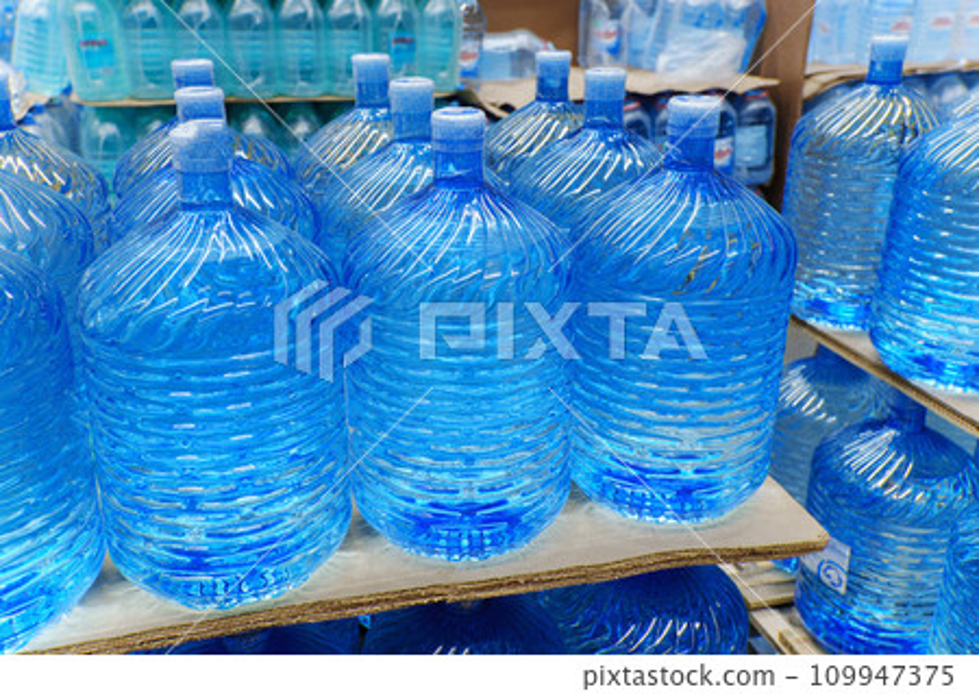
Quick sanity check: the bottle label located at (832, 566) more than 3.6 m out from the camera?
no
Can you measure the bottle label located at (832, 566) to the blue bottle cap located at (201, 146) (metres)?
1.16 m
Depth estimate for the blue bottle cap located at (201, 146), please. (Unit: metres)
1.29 m
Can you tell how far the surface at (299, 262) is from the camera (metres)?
1.37 m
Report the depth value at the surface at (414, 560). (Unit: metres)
1.45 m
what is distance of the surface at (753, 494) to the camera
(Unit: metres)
1.58 m
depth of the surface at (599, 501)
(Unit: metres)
1.55 m
